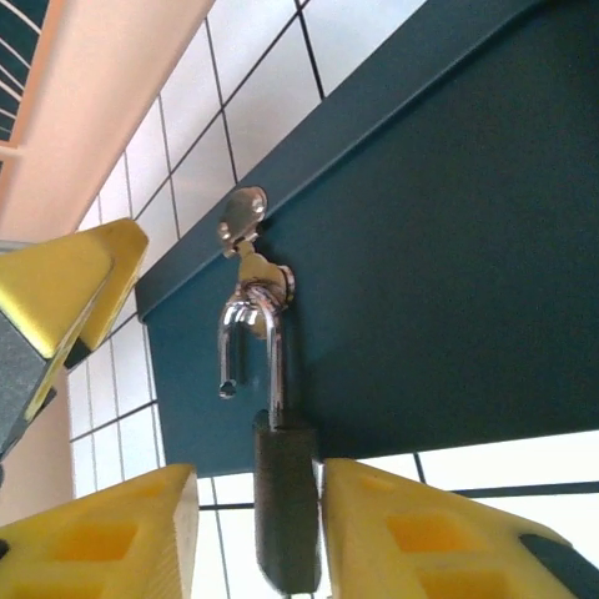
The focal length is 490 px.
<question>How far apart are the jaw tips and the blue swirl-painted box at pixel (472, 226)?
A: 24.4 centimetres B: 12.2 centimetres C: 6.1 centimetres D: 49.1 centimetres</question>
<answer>C</answer>
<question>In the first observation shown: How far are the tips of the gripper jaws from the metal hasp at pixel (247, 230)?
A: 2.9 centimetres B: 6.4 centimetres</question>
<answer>B</answer>
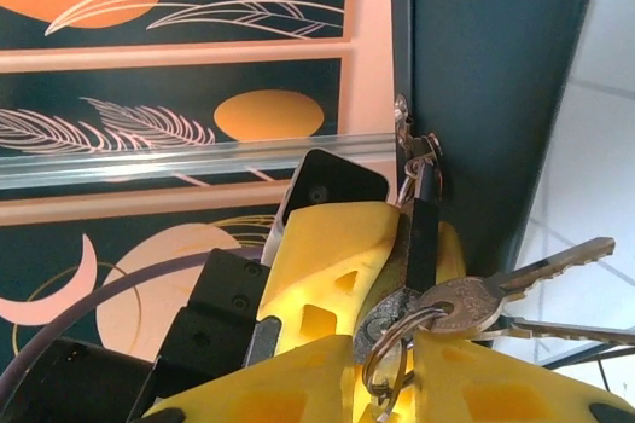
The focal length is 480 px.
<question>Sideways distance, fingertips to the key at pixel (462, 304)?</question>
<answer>1.5 centimetres right</answer>
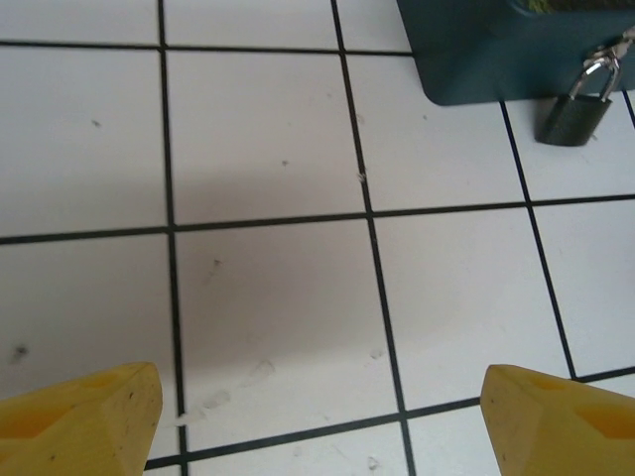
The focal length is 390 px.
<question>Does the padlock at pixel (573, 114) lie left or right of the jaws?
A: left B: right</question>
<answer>B</answer>
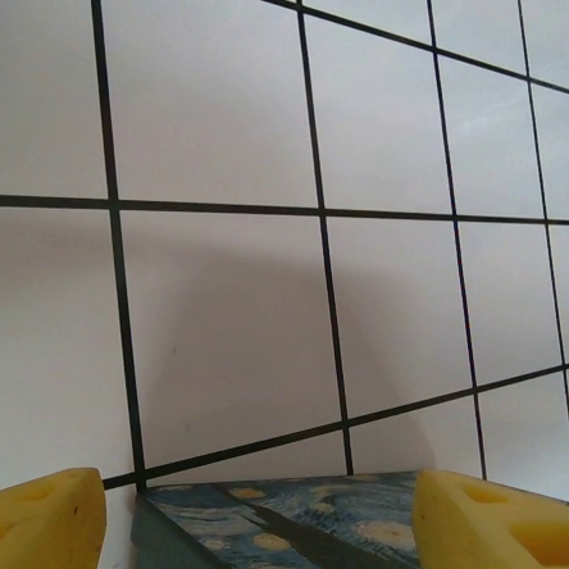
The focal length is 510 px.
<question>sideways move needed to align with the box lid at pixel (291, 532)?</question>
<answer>1.1 centimetres right</answer>
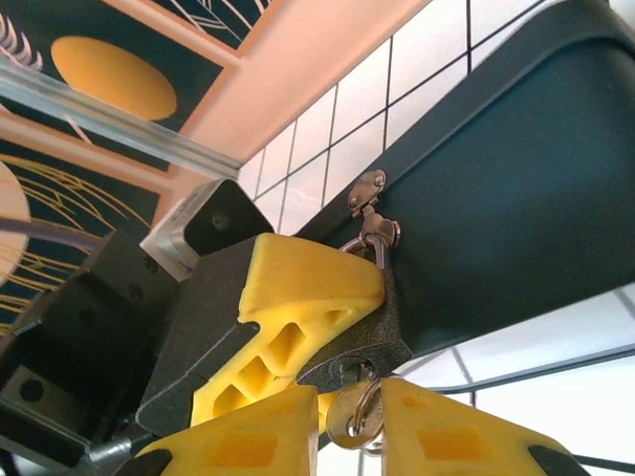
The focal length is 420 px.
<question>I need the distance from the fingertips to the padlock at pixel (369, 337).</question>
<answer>1.7 centimetres</answer>
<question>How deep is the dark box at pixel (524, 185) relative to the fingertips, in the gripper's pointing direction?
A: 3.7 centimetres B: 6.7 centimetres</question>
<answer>A</answer>
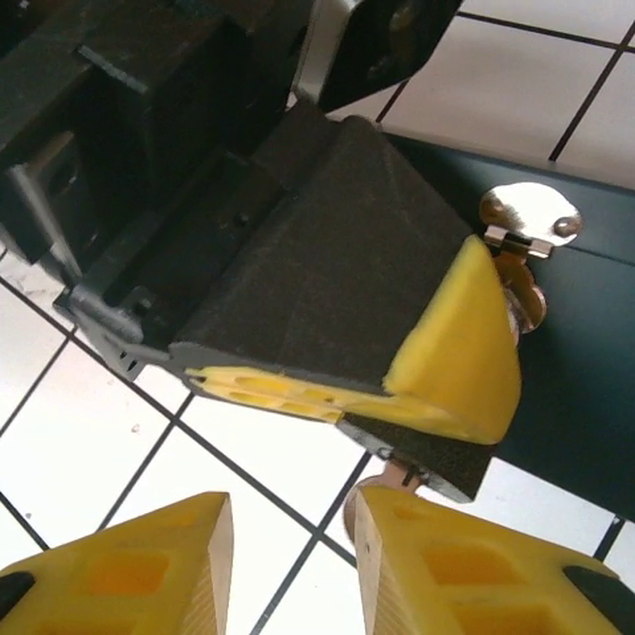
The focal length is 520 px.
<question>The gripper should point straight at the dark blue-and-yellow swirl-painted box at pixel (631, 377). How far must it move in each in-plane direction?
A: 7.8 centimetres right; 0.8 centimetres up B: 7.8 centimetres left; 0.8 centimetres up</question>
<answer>A</answer>
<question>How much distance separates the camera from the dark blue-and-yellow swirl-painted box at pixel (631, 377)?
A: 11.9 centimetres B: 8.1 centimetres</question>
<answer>A</answer>
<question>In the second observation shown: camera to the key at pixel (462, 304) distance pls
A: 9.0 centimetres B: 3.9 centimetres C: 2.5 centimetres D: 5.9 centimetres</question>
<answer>A</answer>
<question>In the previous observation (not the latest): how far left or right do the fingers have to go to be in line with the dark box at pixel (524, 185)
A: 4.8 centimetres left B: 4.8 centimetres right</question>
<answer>B</answer>
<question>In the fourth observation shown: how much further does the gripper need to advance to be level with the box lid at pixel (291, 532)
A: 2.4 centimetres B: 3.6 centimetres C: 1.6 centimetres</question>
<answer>B</answer>
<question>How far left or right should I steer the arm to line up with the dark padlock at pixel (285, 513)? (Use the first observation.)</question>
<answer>0.5 centimetres right</answer>
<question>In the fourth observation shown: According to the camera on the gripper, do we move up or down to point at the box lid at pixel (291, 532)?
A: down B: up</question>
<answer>A</answer>
